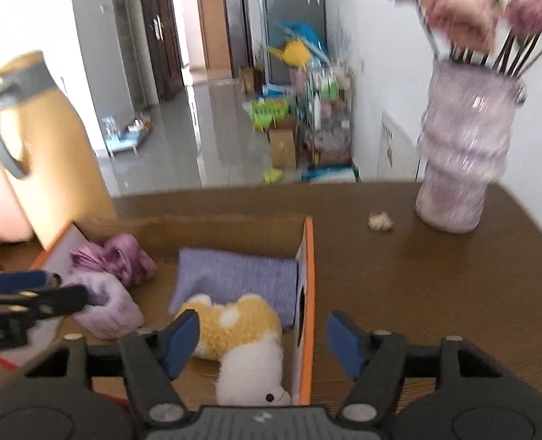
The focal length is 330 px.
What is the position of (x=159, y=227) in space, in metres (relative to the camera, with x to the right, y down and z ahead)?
(-0.135, 0.009, 0.383)

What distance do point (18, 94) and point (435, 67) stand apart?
52.0 centimetres

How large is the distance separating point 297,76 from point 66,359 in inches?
97.54

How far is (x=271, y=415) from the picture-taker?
0.054 m

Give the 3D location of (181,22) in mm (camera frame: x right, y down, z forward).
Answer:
(-1284, -2907, 4051)

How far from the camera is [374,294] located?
13.90 inches

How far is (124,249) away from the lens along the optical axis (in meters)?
0.344

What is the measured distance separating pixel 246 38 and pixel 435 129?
4243 millimetres

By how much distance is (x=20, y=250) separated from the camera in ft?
1.505

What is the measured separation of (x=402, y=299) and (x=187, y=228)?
0.863ft

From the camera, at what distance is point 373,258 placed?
39.9 centimetres

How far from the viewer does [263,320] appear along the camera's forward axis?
272mm

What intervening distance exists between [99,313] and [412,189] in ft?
1.634

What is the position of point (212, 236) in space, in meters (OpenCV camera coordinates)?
(-0.069, 0.019, 0.383)

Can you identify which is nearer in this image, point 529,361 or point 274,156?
point 529,361

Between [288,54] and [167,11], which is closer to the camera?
[288,54]

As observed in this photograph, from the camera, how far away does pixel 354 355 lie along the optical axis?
93mm

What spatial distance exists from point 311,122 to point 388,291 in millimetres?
1751

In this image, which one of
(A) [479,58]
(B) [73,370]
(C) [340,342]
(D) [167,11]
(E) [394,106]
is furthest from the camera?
(D) [167,11]

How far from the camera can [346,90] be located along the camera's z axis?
1786 mm

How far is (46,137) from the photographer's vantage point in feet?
1.099

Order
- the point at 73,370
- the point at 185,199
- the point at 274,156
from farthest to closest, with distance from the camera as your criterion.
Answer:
the point at 274,156, the point at 185,199, the point at 73,370

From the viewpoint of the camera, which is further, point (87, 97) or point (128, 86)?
point (128, 86)
